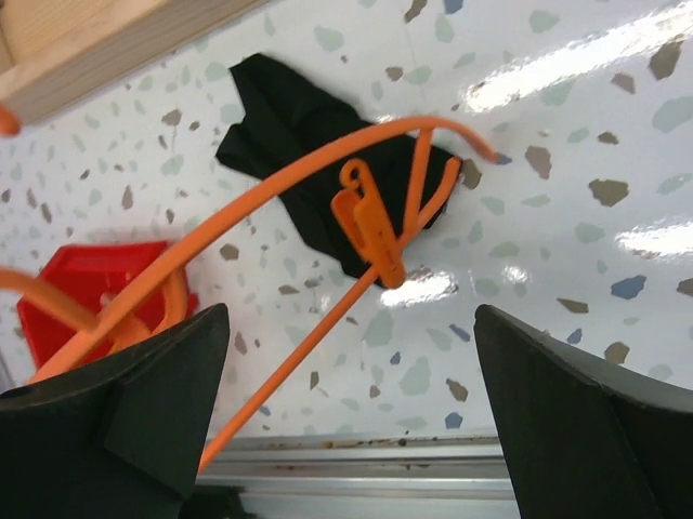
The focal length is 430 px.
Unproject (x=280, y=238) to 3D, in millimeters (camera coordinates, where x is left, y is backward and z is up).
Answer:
(56, -322, 21)

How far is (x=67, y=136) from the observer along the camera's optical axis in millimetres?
381

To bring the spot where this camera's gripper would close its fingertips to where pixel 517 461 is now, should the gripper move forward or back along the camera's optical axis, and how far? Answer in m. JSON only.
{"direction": "back", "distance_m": 0.036}

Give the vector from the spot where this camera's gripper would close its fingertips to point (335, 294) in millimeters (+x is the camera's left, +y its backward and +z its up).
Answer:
(13, -168, -3)

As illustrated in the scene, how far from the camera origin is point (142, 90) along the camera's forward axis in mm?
338

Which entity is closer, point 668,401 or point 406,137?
point 668,401

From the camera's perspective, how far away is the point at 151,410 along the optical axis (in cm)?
9.4

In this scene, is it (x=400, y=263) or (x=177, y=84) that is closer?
(x=400, y=263)

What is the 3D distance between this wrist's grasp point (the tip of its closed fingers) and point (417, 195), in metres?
0.10

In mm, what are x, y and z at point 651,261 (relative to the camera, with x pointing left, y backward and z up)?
(-166, -235, 3)

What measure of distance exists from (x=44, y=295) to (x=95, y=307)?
306 mm

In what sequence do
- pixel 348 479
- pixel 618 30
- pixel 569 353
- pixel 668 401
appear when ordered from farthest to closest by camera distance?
pixel 348 479 → pixel 618 30 → pixel 569 353 → pixel 668 401

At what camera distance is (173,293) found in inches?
5.91

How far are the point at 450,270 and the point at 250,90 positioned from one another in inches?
7.11

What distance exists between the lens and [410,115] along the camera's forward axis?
26.5 cm

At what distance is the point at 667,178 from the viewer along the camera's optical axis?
22.3 centimetres

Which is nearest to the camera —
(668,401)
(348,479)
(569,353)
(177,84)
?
(668,401)

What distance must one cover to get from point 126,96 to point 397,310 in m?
0.28

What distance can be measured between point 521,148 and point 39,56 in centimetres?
33.6

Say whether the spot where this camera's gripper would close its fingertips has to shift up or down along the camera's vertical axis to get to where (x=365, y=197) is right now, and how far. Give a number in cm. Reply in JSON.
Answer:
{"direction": "up", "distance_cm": 4.8}

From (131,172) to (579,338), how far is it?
0.37 metres

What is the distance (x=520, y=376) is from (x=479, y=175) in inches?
6.83

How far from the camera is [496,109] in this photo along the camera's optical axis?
0.808 ft

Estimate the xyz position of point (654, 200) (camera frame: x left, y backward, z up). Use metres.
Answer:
(-0.162, -0.228, 0.036)

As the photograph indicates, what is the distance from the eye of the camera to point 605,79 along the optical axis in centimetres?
22.3

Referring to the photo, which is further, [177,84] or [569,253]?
[177,84]

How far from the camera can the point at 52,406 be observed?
65mm
